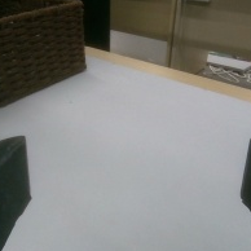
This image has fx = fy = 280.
### Distance of the worktop at <140, 137> relative to the spot at <3, 70>?
about 22.2 cm

### camera to the worktop at <140, 137> distance pls
about 35.5 cm

### dist the spot at <184, 139> to the spot at <98, 176>?
about 12.4 cm

### The spot at <3, 70> is it farther from camera than the spot at <229, 63>? Answer yes or no.
no

### Can you measure the spot at <92, 209> to the spot at <75, 66>?
about 32.4 cm

### Of the two, the spot at <75, 66> and the spot at <92, 209>, which one is farther back?
the spot at <75, 66>

### Camera-to-spot at <98, 176> range?
about 29.4 cm

### Which one is less deep in the scene, the spot at <184, 139> or the spot at <12, 216>?
the spot at <12, 216>

